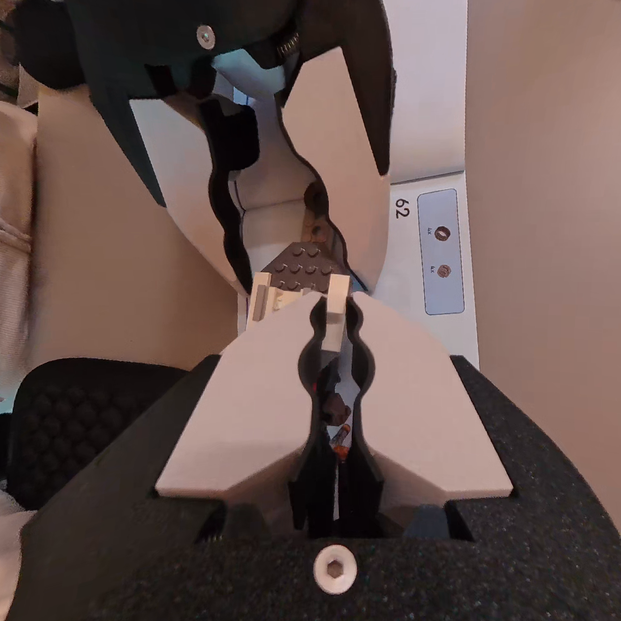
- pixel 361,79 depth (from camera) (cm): 11
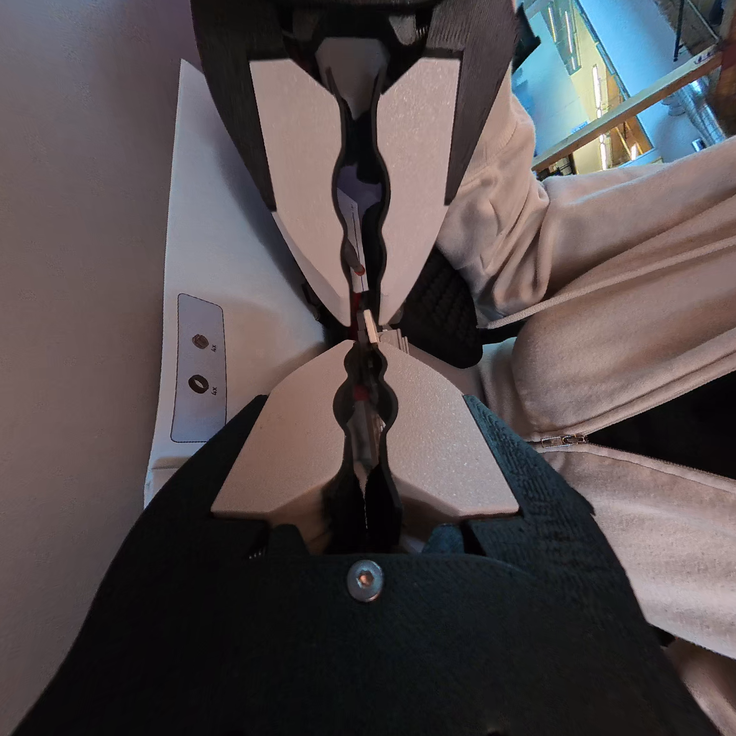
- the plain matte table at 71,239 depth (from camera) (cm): 10
